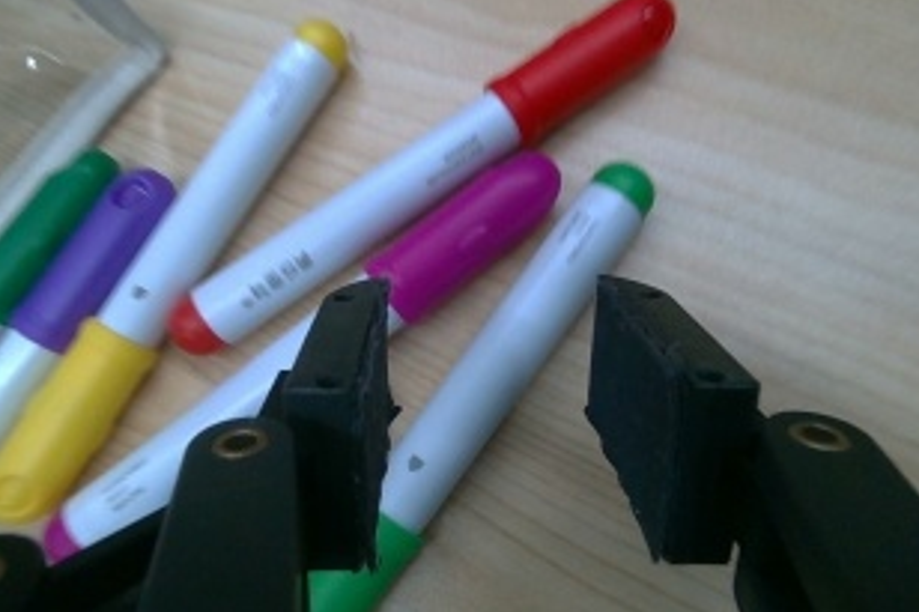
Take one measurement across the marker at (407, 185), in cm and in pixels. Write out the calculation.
Actual span ≈ 13.7 cm
Edge pixels: (176, 345), (670, 4)
Span in the image = √((670 - 176)² + (345 - 4)²) = 600 px
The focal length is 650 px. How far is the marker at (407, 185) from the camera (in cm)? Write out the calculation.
Distance from the camera = focal length · actual span / span in the image = 650 · 13.7 / 600 = 14.8 cm
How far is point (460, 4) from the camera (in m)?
0.172
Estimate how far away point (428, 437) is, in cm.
13.0
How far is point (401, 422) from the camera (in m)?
0.145
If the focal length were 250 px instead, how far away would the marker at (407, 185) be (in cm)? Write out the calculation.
Distance from the camera = focal length · actual span / span in the image = 250 · 13.7 / 600 = 5.7 cm
